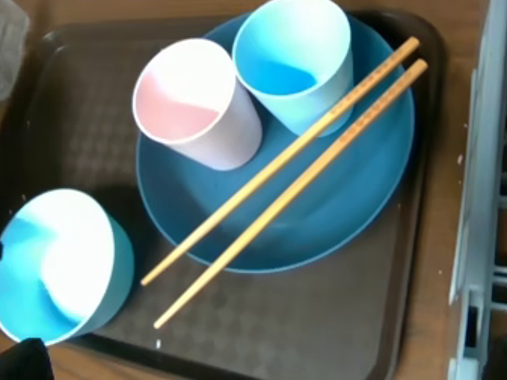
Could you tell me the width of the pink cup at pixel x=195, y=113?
approximately 9.3 cm
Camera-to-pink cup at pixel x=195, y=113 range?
approximately 37.4 cm
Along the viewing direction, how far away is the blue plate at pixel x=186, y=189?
approximately 38.5 cm
